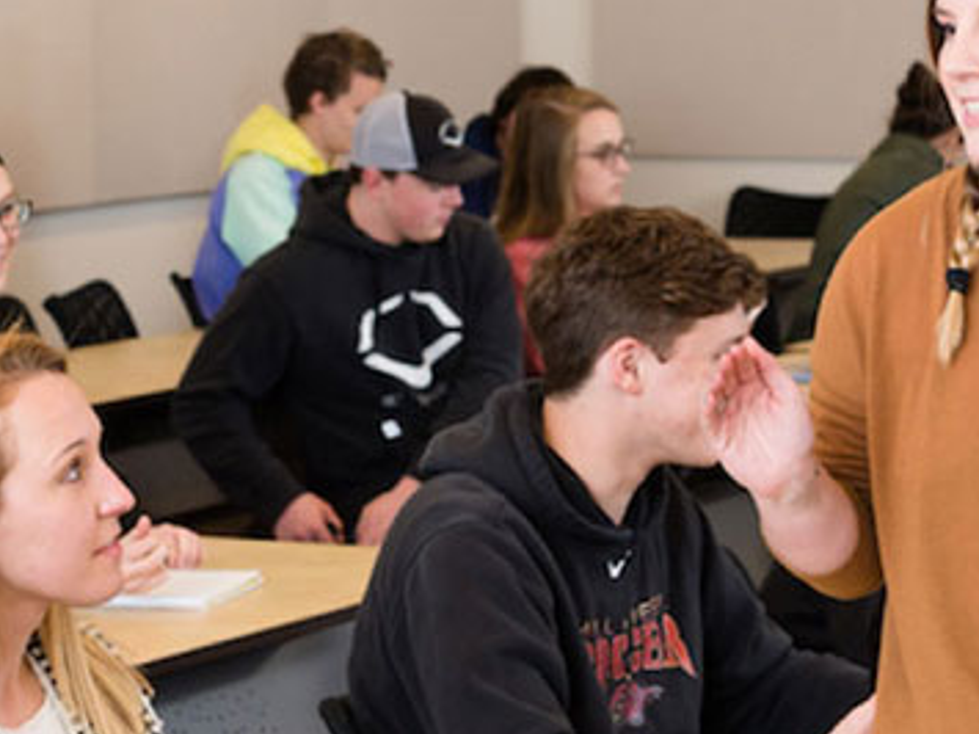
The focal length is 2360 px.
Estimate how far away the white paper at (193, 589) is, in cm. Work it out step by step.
Endpoints: (106, 606), (261, 576)
True span ≈ 23.1 cm
Span in pixels = √((261 − 106)² + (606 − 576)²) = 158 px
Depth = focal length × true span ÷ span in pixels = 2360 × 23.1 ÷ 158 = 345.0 cm
